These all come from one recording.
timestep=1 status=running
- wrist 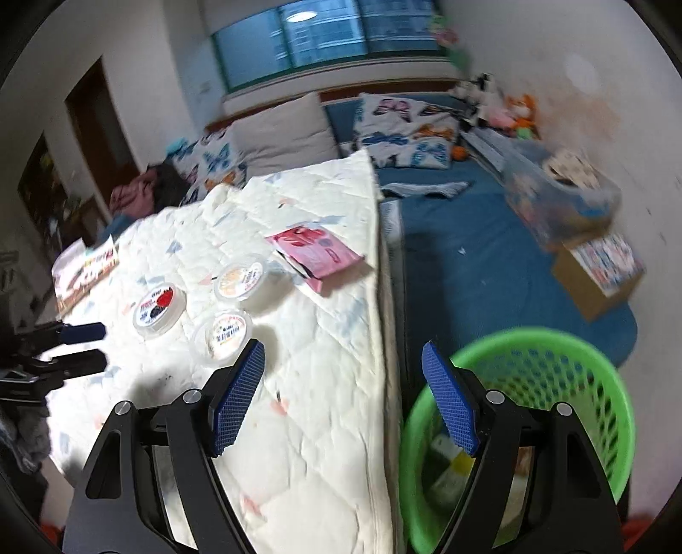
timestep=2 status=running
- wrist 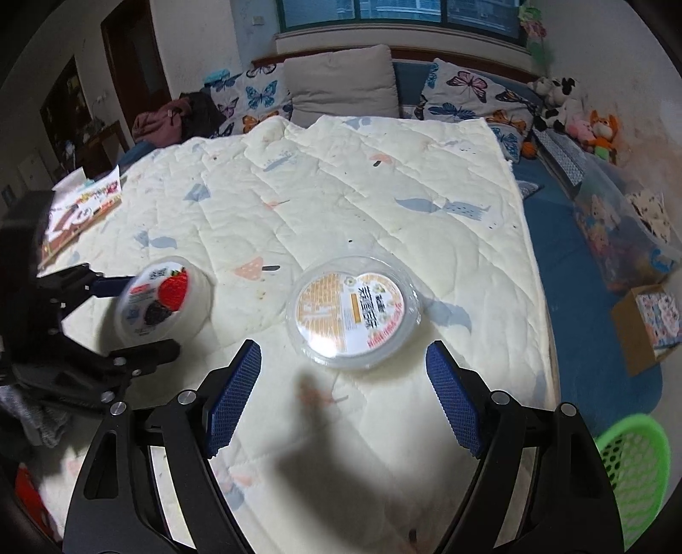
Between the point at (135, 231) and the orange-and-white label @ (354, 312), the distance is 12.7 inches.
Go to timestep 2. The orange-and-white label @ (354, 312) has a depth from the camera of 5.3 inches.
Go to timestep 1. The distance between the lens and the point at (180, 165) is 58.5 inches.
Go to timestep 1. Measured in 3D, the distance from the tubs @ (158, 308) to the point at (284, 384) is 8.4 inches.
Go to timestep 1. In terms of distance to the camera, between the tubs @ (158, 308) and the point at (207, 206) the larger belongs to the point at (207, 206).
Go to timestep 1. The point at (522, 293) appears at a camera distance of 22.3 inches.
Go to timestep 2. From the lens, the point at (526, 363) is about 5.2 inches away.
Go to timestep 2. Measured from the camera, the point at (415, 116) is 44.6 inches away.
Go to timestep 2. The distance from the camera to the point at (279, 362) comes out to 6.0 inches.
